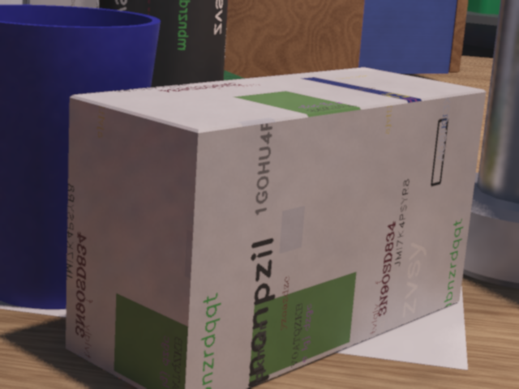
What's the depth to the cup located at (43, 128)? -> 359 millimetres.
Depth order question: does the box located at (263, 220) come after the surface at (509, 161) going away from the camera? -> No.
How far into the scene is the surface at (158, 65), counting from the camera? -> 613 millimetres.
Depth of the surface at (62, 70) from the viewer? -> 352 millimetres.
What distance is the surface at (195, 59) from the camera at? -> 620 millimetres.
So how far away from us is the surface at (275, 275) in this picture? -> 328 millimetres.
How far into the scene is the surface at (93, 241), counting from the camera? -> 330 millimetres.
